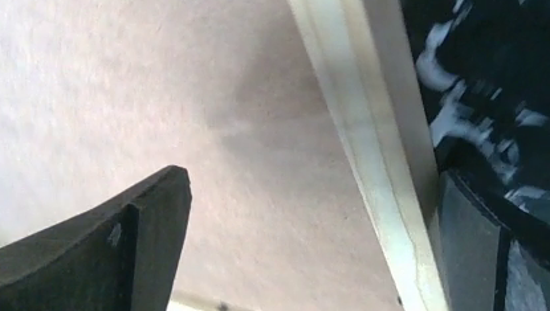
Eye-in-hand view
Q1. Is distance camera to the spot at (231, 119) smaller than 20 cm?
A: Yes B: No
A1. A

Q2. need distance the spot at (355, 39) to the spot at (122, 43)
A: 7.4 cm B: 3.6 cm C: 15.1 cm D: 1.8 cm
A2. A

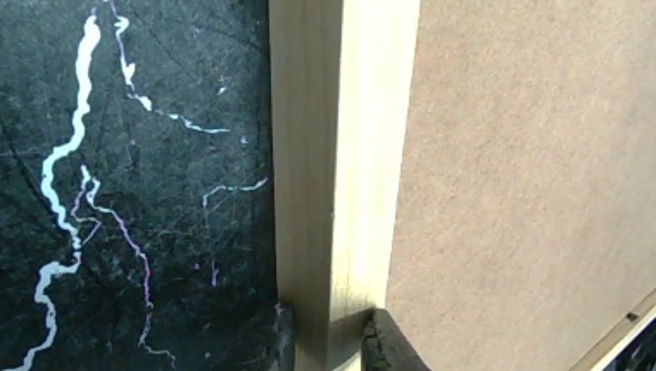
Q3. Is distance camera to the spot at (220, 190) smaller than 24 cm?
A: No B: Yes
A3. B

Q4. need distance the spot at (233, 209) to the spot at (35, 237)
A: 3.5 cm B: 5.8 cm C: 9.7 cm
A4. A

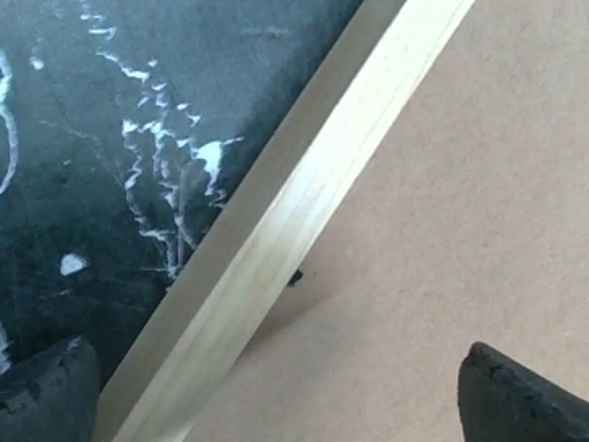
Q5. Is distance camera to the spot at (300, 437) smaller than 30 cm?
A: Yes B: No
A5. A

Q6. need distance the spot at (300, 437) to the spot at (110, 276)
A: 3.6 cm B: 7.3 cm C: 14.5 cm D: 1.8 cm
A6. B

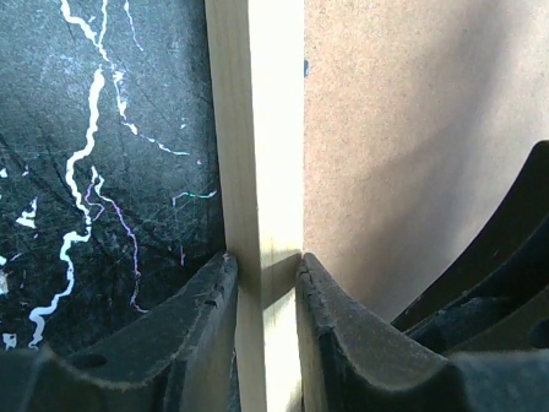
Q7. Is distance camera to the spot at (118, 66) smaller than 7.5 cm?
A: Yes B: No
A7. B

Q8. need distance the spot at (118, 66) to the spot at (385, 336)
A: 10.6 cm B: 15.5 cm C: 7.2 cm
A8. C

